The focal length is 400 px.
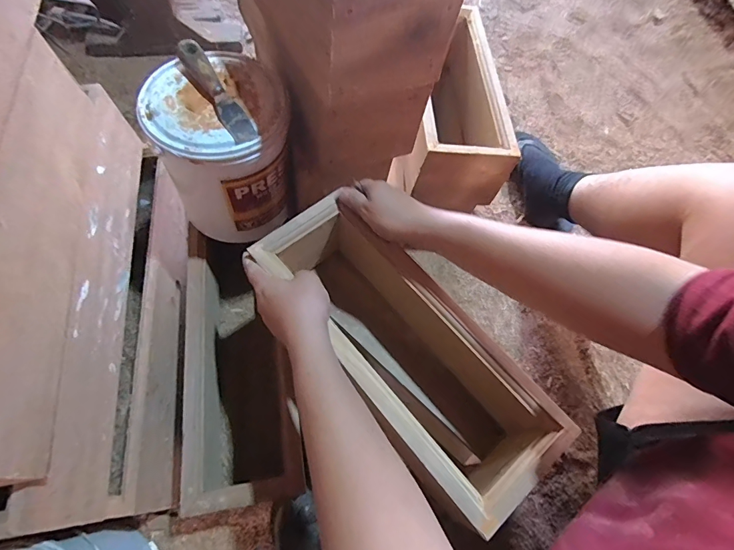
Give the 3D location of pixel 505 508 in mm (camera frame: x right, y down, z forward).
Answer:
(133, 224, 380)

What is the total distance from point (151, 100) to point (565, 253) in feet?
1.59

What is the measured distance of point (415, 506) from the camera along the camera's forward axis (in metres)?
0.30

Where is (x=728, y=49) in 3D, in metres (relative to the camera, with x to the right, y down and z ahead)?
(0.987, -0.618, 1.081)

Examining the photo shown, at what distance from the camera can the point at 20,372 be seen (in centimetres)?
36.0

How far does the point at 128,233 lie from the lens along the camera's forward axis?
1.995ft

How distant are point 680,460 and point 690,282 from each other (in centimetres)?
13.2

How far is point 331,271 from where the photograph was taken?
1.994ft

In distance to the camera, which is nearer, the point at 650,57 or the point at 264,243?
the point at 264,243

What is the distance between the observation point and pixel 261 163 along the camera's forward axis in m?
0.51

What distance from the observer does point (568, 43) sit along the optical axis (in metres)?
1.11

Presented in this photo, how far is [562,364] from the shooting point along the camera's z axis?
28.72 inches

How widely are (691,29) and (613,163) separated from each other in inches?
25.08

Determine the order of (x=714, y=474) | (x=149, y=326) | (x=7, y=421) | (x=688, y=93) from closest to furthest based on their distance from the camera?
1. (x=714, y=474)
2. (x=7, y=421)
3. (x=149, y=326)
4. (x=688, y=93)

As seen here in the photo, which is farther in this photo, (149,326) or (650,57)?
(650,57)

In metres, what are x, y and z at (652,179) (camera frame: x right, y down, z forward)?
(0.392, -0.131, 0.543)

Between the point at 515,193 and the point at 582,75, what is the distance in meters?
0.47

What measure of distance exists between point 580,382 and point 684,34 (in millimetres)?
1120

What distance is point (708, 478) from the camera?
260 millimetres

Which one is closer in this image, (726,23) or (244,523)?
(244,523)

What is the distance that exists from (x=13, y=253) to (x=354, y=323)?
388mm

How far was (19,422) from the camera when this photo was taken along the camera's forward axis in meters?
0.35

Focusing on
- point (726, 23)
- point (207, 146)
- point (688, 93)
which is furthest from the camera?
point (726, 23)
